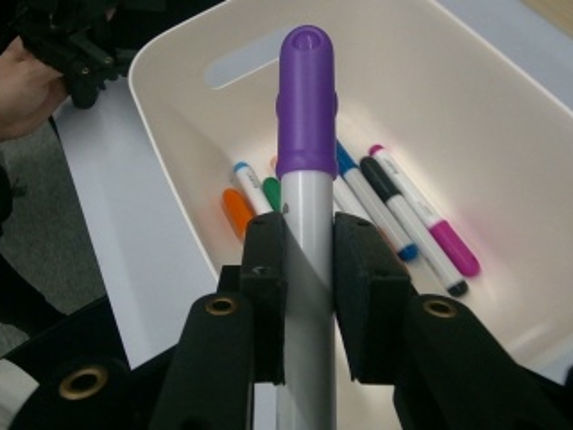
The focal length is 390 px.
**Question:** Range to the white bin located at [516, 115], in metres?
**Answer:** It's roughly 0.218 m from the lens.

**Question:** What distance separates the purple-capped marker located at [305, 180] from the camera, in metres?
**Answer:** Estimated at 0.104 m.

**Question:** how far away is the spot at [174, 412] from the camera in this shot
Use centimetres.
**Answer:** Maybe 4.7 cm.

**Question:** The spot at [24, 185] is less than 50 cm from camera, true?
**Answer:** no

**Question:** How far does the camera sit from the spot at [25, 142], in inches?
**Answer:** About 53.4 in from the camera.

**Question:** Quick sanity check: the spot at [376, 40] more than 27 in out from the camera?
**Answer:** no

